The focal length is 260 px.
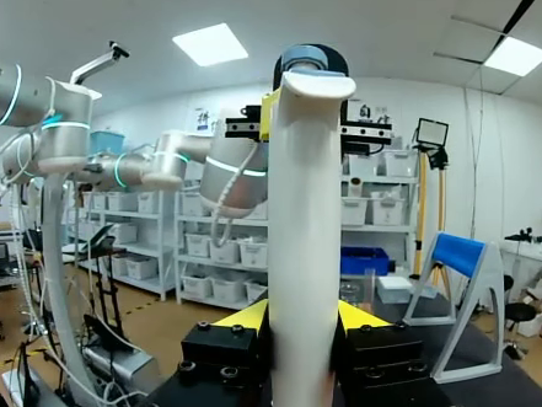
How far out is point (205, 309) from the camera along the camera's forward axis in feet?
8.206

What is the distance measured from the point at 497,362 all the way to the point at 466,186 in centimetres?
265.2

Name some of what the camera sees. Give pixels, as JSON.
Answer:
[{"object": "pipette", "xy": [305, 253]}]

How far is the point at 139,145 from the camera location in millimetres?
3495

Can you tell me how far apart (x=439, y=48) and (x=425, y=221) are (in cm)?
179.4

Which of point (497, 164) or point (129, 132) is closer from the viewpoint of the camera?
point (497, 164)

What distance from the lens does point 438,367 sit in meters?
0.323

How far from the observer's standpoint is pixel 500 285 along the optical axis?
294 millimetres

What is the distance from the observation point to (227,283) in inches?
95.16

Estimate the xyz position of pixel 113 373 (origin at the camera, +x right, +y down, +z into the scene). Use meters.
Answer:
(-0.762, 0.763, 0.843)

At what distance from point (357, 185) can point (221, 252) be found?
1.364m

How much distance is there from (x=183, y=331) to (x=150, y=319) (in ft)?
1.401

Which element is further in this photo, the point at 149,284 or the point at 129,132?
the point at 129,132

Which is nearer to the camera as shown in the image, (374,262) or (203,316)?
(374,262)

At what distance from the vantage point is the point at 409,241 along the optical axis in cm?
236.7

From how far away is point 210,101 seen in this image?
3171 mm

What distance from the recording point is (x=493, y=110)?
2146 mm

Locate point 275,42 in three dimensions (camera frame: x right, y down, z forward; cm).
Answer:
(0.2, -154.8, 216.0)
